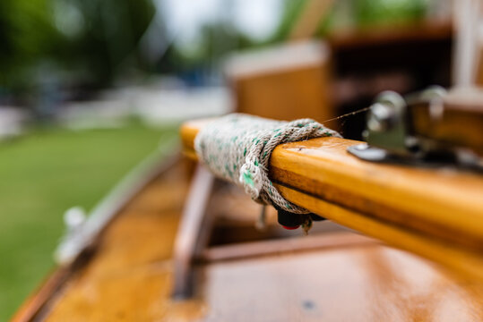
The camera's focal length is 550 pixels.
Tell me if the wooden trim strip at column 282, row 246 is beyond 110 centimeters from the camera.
Nope.
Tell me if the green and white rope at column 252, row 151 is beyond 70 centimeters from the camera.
Nope.
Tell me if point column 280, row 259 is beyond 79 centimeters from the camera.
Nope.
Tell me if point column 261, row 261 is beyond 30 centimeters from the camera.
Yep.
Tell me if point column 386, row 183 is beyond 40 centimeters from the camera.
Nope.
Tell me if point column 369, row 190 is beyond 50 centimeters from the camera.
Nope.
